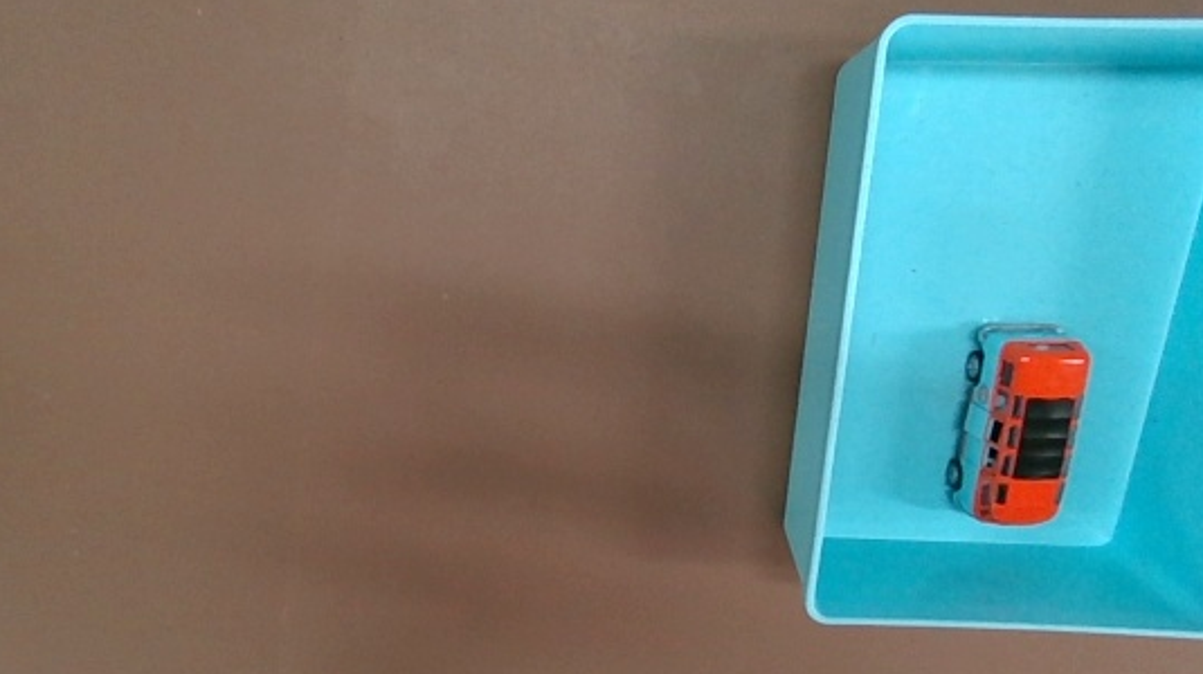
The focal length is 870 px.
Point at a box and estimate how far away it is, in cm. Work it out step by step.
Pixel: (826, 463)
Edge pixels: (1010, 628), (1015, 19)
Apparent span = sqrt((1015 - 1010)^2 + (628 - 19)^2) = 609 px
True span: about 32.4 cm
Distance = focal length * true span / apparent span = 870 * 32.4 / 609 = 46.3 cm
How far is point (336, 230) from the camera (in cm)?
54.7
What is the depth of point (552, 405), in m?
0.575
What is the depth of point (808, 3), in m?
0.493
